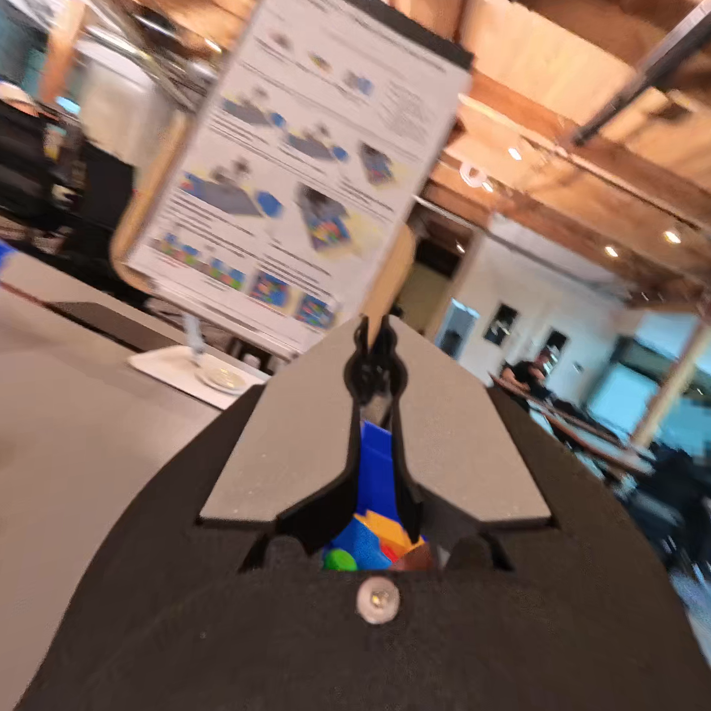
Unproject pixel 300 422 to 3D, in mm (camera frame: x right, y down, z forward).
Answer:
(-12, 15, 85)

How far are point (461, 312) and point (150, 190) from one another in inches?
60.46

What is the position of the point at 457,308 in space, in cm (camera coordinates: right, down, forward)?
(51.7, -23.4, 177.3)

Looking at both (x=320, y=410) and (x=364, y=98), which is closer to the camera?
(x=320, y=410)

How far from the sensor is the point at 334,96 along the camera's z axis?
1.537 feet

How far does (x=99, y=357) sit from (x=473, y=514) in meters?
0.56

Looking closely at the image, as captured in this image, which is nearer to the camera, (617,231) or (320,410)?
(320,410)

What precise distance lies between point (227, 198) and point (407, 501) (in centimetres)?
48.6

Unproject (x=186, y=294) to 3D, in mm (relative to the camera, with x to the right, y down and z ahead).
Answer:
(-209, -77, 465)

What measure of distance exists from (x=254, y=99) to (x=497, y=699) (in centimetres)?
57.7

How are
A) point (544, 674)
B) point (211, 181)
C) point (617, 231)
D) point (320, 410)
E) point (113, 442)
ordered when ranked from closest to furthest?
point (544, 674), point (320, 410), point (113, 442), point (211, 181), point (617, 231)

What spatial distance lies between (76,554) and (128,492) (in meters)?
0.07

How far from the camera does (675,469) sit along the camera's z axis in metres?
2.19

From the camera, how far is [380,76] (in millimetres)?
471

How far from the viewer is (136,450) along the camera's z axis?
0.36 metres

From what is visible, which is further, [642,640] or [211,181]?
[211,181]

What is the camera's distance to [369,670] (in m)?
0.04

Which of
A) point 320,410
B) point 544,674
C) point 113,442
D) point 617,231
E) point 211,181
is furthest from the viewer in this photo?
point 617,231

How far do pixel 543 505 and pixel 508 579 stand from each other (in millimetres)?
19

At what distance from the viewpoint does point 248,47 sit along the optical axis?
46.3 cm

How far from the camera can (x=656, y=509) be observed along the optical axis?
229.8 centimetres

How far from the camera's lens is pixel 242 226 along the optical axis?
46.8 centimetres

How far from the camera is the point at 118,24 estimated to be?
4824 mm
